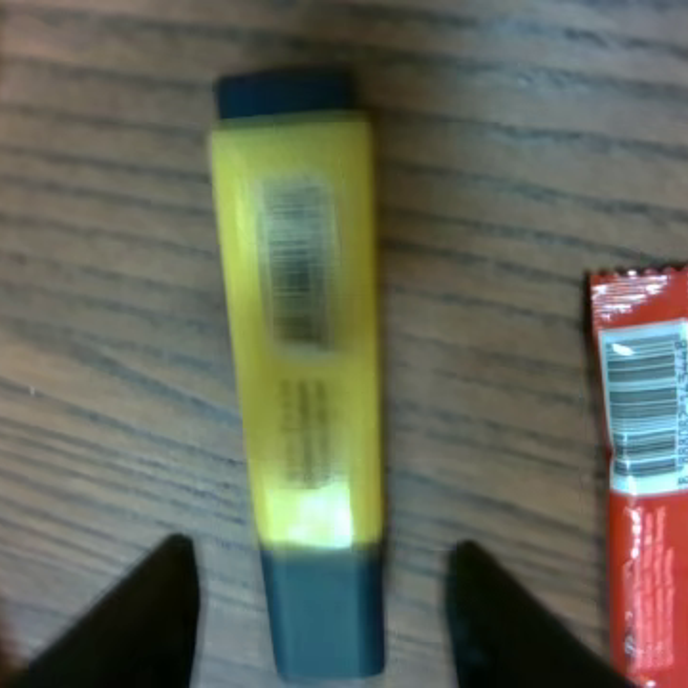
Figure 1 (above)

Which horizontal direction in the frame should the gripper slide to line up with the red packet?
Right
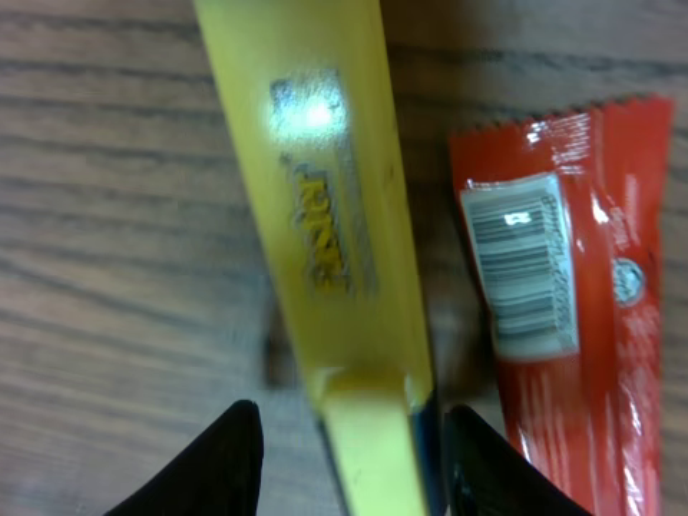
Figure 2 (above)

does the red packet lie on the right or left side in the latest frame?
Right
